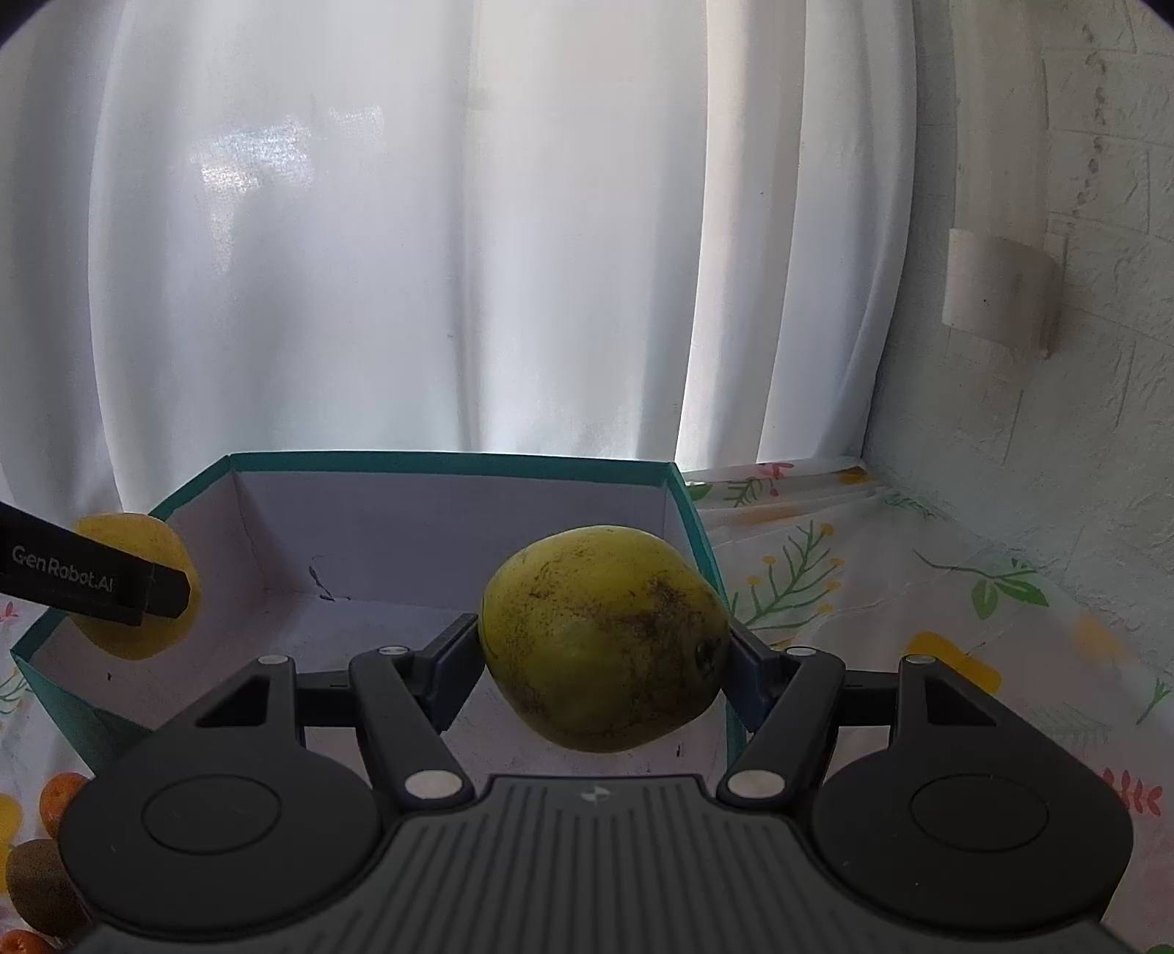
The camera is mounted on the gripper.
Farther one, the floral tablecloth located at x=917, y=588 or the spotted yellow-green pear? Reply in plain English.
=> It's the floral tablecloth.
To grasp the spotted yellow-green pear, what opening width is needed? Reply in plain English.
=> I'd say 5.0 cm.
